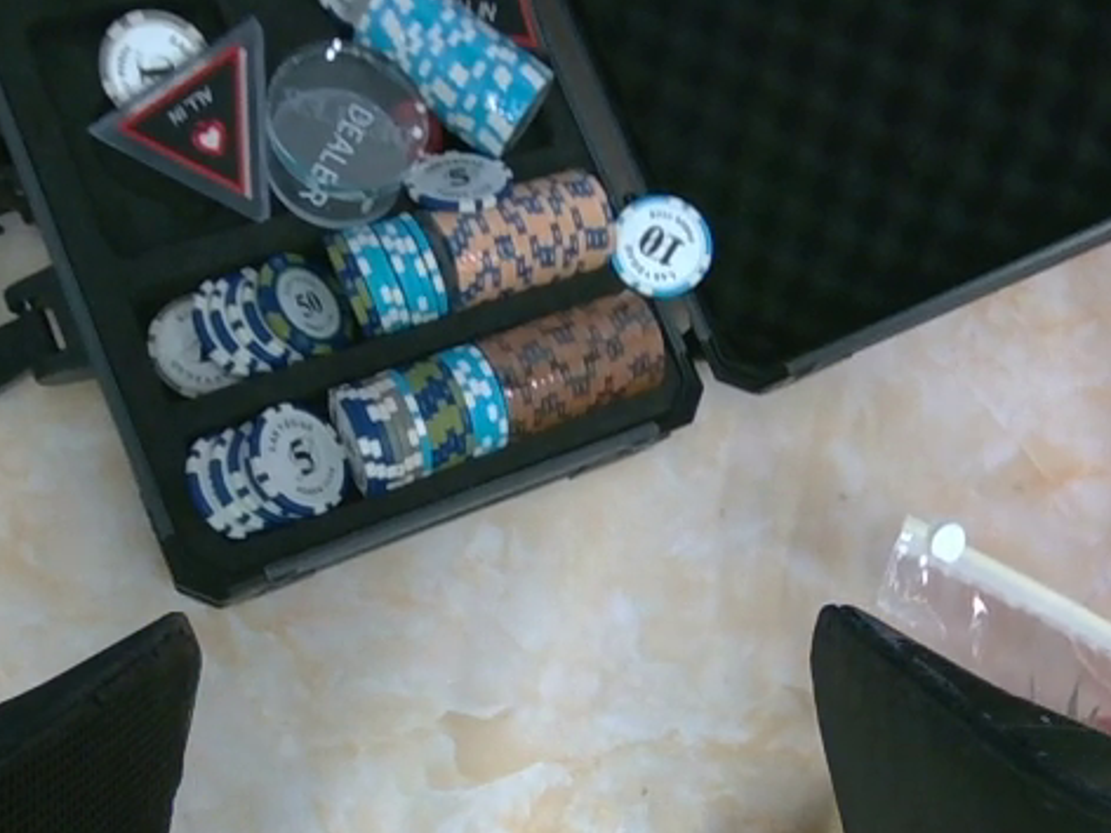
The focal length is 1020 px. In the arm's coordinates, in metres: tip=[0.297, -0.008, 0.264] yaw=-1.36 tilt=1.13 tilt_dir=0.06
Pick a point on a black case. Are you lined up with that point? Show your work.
Black case: pixel (928, 111)
Where the gripper would land if it went straight down: (313, 698)
Offset right in the image ≈ 0.203 m
Offset up in the image ≈ 0.214 m
Image right, in the arm's axes = (cos(yaw), sin(yaw)) = (cos(-1.36), sin(-1.36)) = (0.209, -0.978)
Image up, in the arm's axes = (-sin(yaw), cos(yaw)) = (0.978, 0.209)
Move = offset right * image right + offset up * image up = 0.203 * (0.209, -0.978) + 0.214 * (0.978, 0.209) = (0.252, -0.154) m
Target = tip + move = (0.297, -0.008) + (0.252, -0.154) = (0.549, -0.162) m
Length of the move = sqrt(0.252^2 + (-0.154)^2) = 0.295 m
Lined up (within 0.02 m)? 0.295 >= 0.02, so no
